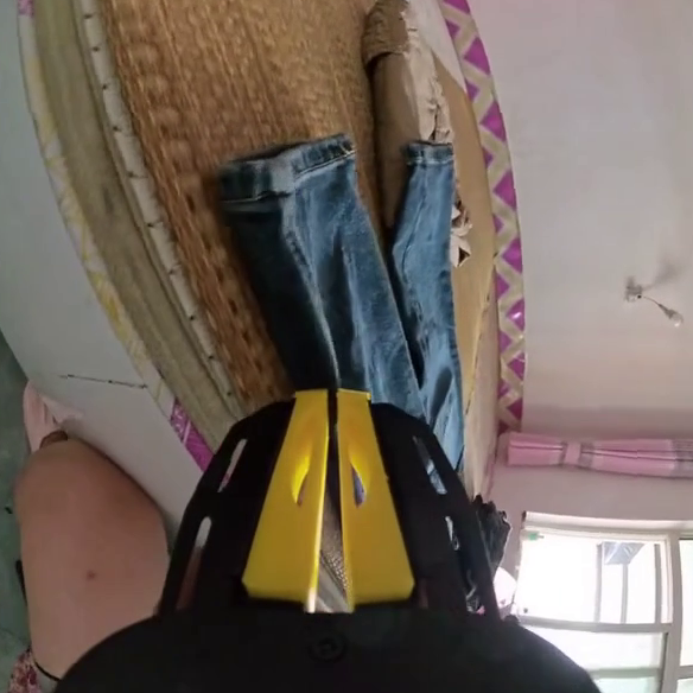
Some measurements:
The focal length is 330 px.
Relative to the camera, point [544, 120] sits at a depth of 6.1 feet.
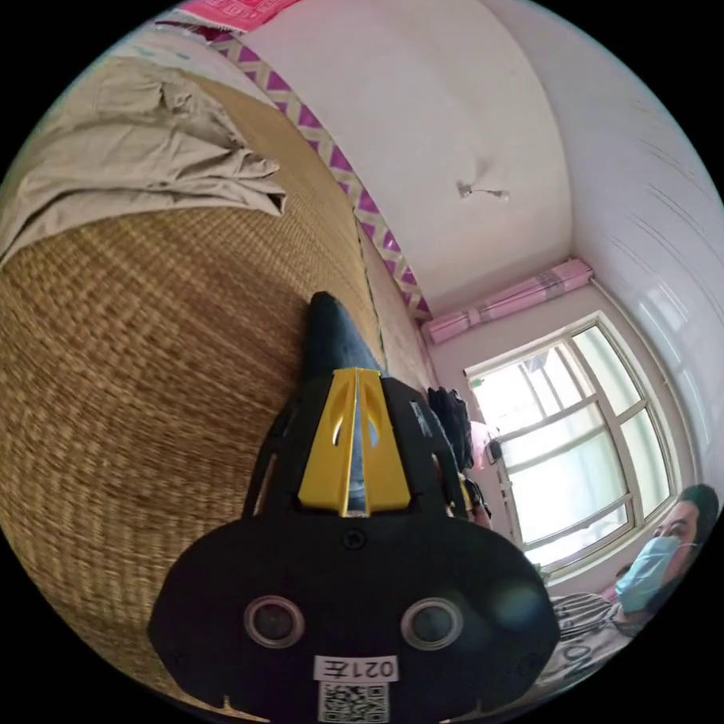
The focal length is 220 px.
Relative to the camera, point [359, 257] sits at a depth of 3.5 feet.
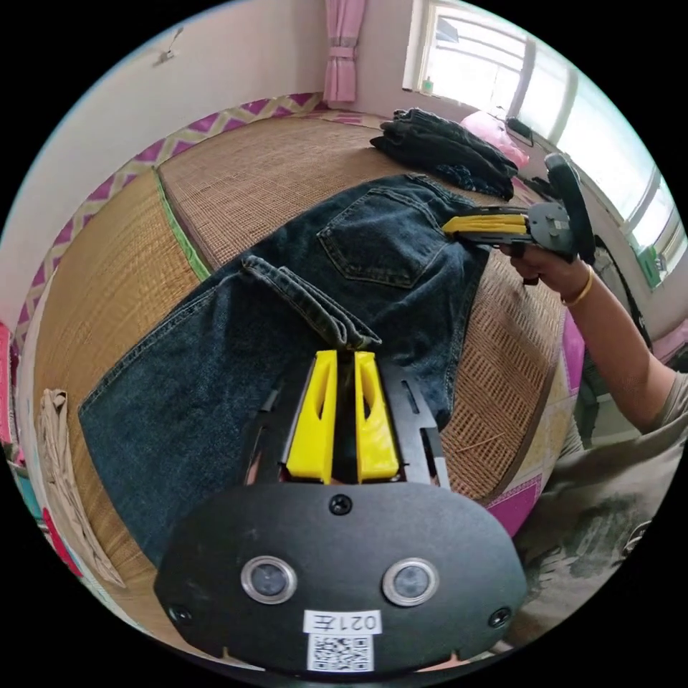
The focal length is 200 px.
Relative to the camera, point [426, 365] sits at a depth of 0.8 feet.
